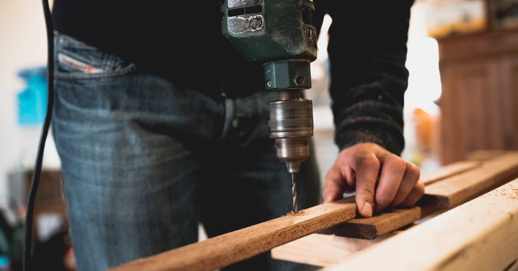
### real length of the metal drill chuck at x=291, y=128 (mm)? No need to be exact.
86 mm.

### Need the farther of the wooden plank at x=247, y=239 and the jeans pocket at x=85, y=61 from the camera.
The jeans pocket.

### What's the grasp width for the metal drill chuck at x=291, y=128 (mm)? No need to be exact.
45 mm.

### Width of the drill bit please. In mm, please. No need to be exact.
5 mm.

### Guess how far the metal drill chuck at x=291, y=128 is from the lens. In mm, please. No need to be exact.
565 mm.

